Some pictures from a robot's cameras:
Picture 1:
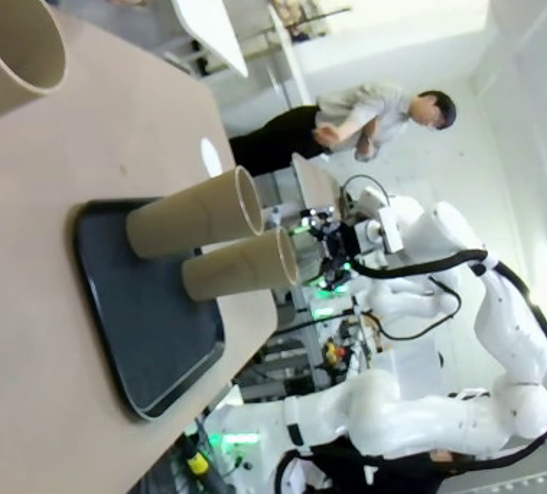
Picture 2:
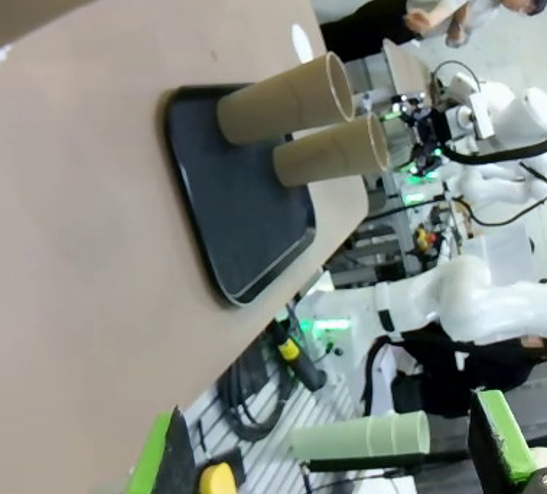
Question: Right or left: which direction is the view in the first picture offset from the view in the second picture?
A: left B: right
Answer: B

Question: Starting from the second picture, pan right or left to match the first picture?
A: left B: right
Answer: B

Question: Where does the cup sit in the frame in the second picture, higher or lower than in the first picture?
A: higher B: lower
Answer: A

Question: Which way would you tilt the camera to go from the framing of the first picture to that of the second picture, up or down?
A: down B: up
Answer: A

